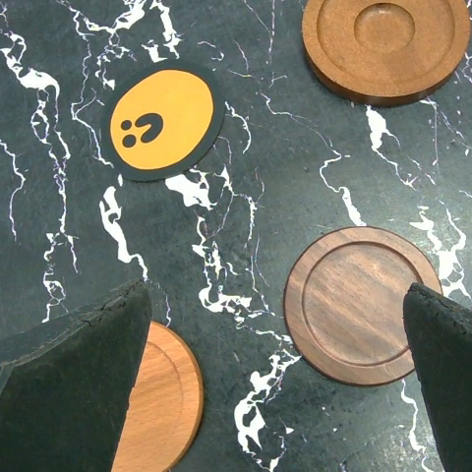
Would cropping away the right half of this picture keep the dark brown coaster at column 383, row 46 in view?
No.

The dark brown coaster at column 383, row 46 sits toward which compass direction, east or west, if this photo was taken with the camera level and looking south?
West.

